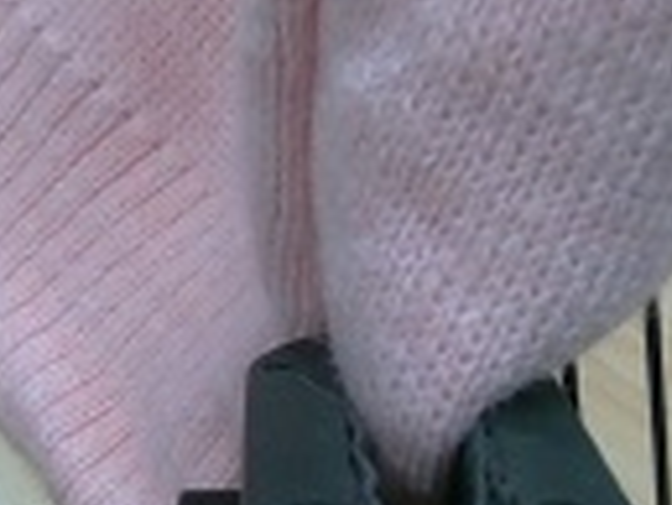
Question: Which of the pink fabric located at (54, 23) and the point at (341, 54) is at the front, depth-wise?
Answer: the point at (341, 54)

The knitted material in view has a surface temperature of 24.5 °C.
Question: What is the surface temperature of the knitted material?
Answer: The knitted material's surface temperature is 24.5 °C.

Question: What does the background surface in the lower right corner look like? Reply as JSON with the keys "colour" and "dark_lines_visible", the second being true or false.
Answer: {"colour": "beige", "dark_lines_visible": true}

Question: From the camera, how far is the point at (414, 408)? A rough figure will do.
Answer: 9 centimetres

Question: How far back from the lens is the point at (513, 216)? A rough figure will do.
Answer: 9 centimetres

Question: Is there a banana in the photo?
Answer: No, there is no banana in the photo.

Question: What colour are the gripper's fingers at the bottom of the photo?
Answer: Dark greenish grey

